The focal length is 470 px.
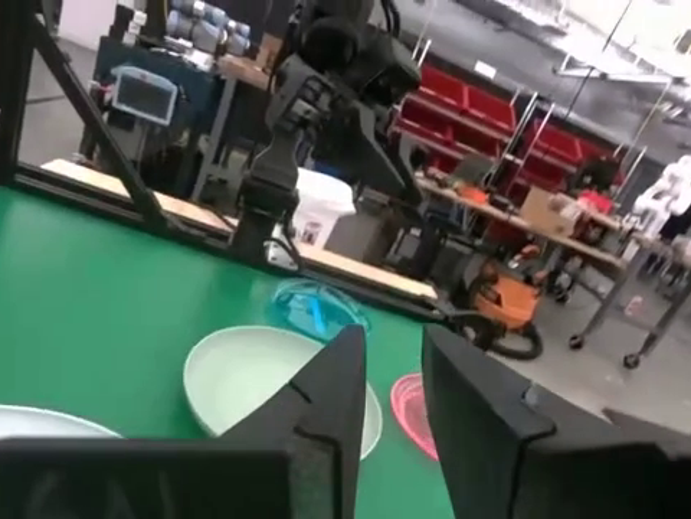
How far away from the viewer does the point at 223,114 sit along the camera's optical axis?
264.7cm

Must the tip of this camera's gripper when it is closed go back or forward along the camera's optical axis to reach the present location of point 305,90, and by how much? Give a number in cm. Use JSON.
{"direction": "forward", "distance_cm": 25.3}

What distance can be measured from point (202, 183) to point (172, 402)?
253.5 cm

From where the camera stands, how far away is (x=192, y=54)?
2.509m

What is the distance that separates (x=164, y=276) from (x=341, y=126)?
13.29 inches

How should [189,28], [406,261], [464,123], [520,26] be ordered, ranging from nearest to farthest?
1. [189,28]
2. [406,261]
3. [464,123]
4. [520,26]

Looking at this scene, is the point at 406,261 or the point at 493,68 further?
the point at 493,68

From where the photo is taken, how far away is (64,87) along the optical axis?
0.590 metres

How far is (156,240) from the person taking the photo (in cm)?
67.3

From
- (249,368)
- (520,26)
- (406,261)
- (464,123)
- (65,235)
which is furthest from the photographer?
(520,26)

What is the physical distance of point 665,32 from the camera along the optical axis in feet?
13.292

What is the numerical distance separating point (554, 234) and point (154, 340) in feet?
10.251

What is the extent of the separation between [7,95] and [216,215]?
0.330m

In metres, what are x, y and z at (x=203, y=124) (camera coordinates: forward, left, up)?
(2.655, 0.807, 0.764)

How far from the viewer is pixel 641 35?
162.53 inches

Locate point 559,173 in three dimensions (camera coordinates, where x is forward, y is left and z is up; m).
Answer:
(4.347, -1.991, 0.798)

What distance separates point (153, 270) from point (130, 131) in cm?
234.8

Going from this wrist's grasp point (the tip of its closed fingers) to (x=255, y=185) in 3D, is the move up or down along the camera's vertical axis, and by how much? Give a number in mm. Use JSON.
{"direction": "up", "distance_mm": 126}

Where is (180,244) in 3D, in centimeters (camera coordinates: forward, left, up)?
(68.8, 24.3, 2.2)

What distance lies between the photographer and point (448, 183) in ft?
10.511

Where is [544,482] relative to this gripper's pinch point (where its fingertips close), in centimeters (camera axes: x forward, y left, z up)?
(-5.6, -1.2, -0.6)

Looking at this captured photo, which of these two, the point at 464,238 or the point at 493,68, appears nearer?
the point at 464,238

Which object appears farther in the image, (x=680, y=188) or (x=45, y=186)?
(x=680, y=188)

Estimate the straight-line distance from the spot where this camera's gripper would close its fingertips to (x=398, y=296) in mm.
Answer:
705

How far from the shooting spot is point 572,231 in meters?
3.201

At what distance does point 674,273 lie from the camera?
4345 millimetres

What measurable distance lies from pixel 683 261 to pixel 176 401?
380.6 centimetres
